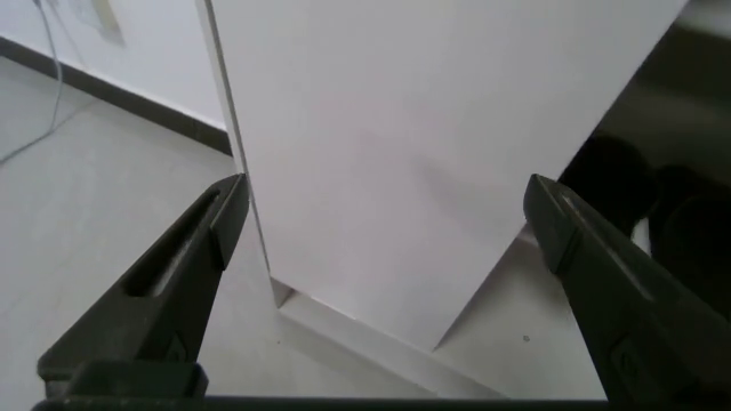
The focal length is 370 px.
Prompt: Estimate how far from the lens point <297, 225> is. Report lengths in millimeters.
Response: 437 millimeters.

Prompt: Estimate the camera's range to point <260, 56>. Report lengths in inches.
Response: 11.2 inches.

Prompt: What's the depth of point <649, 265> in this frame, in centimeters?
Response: 8.5 centimeters.

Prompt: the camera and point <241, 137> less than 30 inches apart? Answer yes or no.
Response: Yes.

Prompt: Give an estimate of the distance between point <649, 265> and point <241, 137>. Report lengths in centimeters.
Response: 34.3 centimeters.

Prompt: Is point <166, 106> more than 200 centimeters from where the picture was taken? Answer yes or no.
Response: No.

